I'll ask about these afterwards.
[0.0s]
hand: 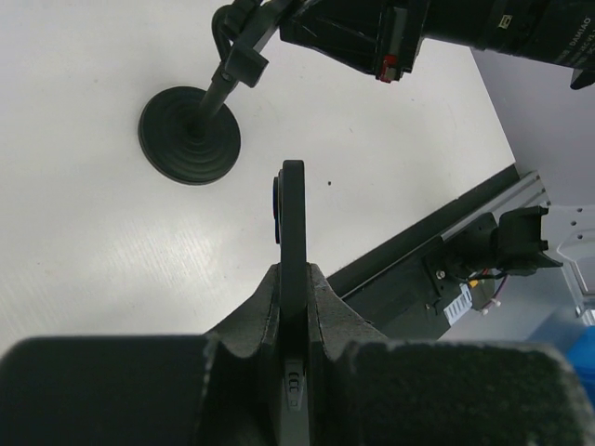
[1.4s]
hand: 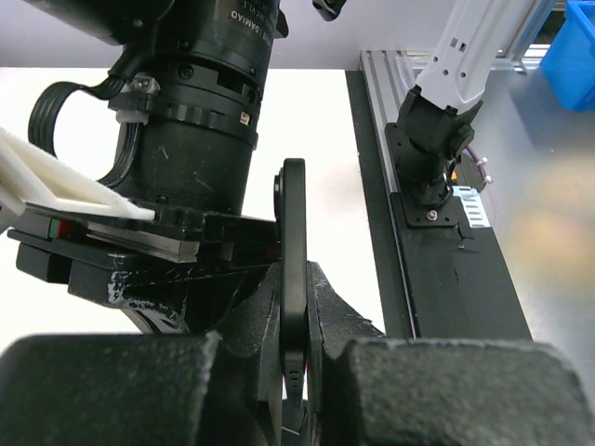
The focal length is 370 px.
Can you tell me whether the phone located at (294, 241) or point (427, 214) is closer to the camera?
the phone located at (294, 241)

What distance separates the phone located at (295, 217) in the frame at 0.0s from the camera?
11.4 cm

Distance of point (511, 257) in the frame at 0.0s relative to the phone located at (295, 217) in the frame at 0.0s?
47.7 cm

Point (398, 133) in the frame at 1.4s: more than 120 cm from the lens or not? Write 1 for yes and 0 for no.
0

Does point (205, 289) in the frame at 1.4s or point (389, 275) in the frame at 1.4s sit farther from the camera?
point (389, 275) in the frame at 1.4s

